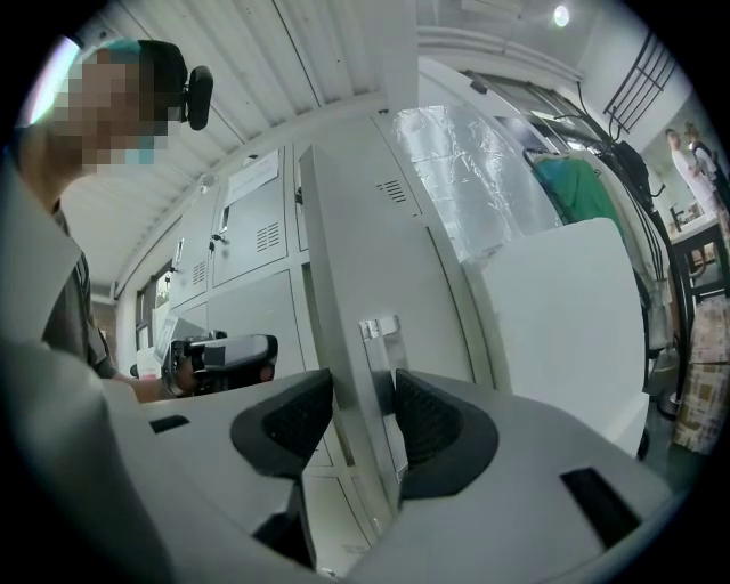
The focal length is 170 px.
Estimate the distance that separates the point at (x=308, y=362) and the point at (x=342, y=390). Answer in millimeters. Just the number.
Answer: 231
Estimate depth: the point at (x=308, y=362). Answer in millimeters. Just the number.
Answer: 299
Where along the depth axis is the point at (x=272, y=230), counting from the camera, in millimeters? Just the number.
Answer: 373
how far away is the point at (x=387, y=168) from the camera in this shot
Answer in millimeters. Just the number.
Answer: 347
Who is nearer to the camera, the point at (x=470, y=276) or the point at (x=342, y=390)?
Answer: point at (x=342, y=390)
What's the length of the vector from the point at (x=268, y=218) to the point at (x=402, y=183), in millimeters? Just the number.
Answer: 329
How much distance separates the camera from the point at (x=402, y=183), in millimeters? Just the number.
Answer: 333
